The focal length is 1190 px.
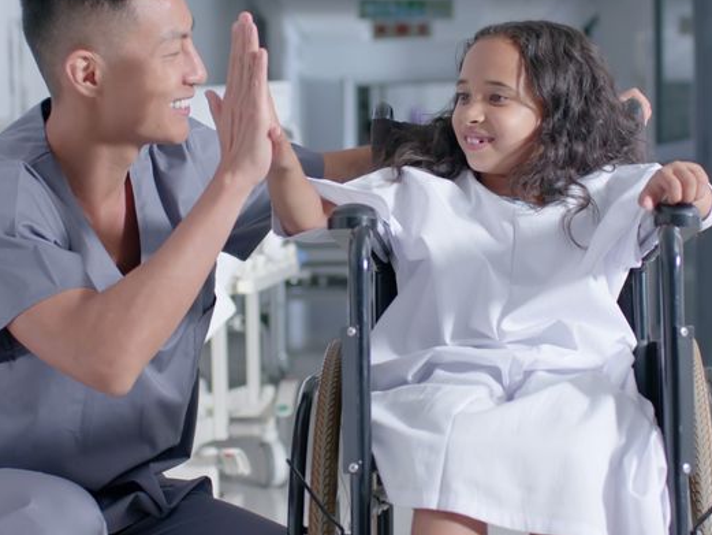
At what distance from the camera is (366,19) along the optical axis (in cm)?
1086

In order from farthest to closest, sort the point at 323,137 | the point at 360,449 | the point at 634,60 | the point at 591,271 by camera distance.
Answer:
the point at 323,137, the point at 634,60, the point at 591,271, the point at 360,449

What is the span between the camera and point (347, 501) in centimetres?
131

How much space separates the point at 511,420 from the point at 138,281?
0.42 m

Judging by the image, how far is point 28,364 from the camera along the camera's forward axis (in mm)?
1288

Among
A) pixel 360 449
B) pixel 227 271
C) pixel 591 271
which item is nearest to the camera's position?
pixel 360 449

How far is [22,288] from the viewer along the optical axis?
116 centimetres

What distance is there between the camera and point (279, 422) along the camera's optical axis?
151 inches

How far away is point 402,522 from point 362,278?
1637 millimetres

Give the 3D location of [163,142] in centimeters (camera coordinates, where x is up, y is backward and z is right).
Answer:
(14, -135, -22)

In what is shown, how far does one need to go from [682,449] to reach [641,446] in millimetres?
49

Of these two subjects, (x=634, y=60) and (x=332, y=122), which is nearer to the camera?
(x=634, y=60)

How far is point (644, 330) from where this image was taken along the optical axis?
4.99ft

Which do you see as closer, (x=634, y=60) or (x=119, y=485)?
(x=119, y=485)

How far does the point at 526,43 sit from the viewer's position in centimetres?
156

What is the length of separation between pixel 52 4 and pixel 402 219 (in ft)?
1.67

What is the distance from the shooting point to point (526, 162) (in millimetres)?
1564

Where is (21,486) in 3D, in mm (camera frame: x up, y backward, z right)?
(-220, -1213, -337)

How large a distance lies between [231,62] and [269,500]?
1.90 metres

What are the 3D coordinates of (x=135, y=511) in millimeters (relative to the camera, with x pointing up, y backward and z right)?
(-286, -1417, -259)

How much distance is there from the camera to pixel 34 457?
1.31 metres

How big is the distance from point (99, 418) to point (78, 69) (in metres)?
0.38

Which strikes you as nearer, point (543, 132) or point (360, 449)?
point (360, 449)
